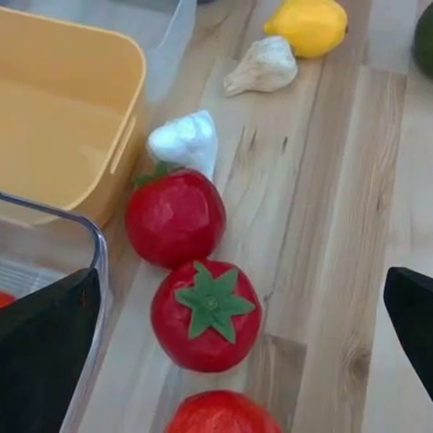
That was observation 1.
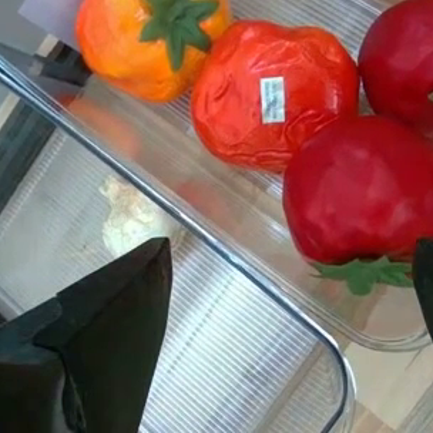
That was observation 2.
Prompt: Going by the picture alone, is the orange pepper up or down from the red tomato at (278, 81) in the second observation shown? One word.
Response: Up.

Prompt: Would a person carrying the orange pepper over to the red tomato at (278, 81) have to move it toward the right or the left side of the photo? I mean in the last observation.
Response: Right.

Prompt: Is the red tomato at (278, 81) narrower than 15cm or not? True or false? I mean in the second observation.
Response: True.

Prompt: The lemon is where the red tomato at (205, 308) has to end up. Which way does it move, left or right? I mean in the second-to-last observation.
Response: Right.

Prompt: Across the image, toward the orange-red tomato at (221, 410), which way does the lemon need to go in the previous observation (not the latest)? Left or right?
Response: Left.

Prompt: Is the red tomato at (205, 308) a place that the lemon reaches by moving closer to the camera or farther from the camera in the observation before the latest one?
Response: Closer.

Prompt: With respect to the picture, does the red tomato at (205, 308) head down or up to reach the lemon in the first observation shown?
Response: Up.

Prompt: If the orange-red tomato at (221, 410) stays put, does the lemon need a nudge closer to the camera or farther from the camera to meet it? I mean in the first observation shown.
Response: Closer.

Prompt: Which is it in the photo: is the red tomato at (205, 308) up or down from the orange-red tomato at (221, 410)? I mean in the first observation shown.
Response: Up.

